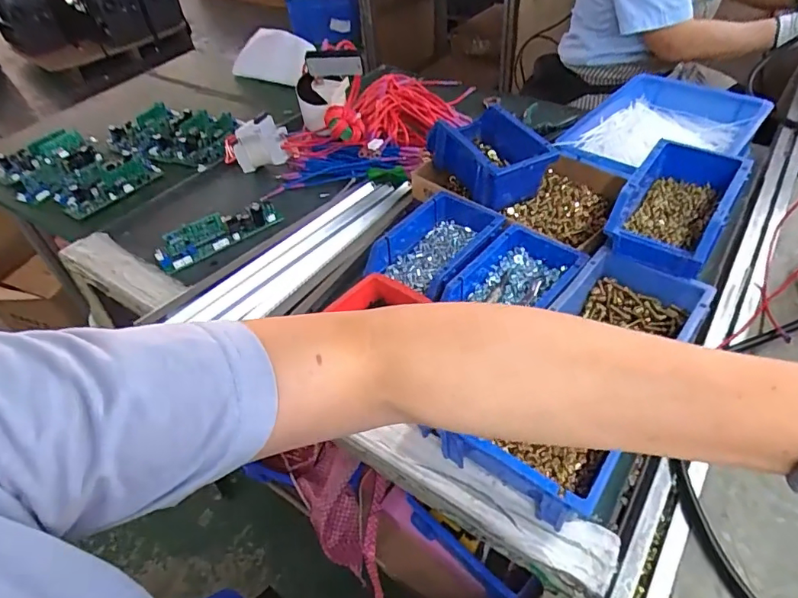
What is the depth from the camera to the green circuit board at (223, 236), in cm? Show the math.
Opposite edges: (156, 261), (271, 204)
Real size across the line of sight ≈ 18.2 cm
Size in pixels = √((271 − 156)² + (261 − 204)²) = 128 px
Focal length ≈ 510 px
Distance from the camera = focal length × real size / size in pixels = 510 × 18.2 / 128 = 72.5 cm
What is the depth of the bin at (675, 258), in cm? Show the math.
Opposite edges: (702, 149), (644, 264)
Real size across the line of sight ≈ 14.2 cm
Size in pixels = √((702 − 644)² + (264 − 149)²) = 129 px
Distance from the camera = focal length × real size / size in pixels = 510 × 14.2 / 129 = 56.1 cm
